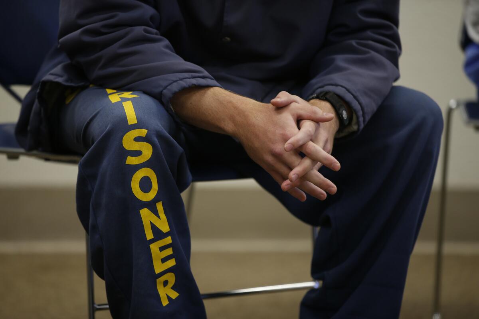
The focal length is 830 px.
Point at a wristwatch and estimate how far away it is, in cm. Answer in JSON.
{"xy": [336, 106], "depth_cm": 126.1}
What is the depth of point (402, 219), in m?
1.289
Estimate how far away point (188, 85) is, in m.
1.217
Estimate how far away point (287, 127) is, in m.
1.203
